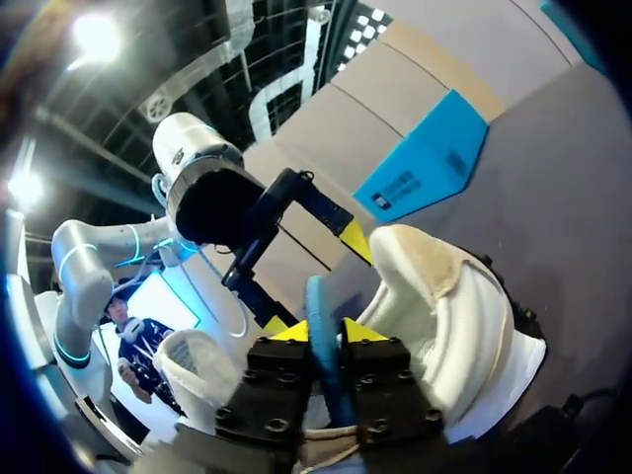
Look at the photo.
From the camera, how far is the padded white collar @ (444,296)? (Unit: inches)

about 2.7in

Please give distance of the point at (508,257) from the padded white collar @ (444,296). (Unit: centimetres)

about 14.1cm

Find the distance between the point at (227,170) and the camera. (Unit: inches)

about 5.2in

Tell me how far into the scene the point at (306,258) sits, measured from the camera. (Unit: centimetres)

about 160.5cm

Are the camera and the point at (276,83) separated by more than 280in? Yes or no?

no

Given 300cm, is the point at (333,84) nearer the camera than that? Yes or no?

yes

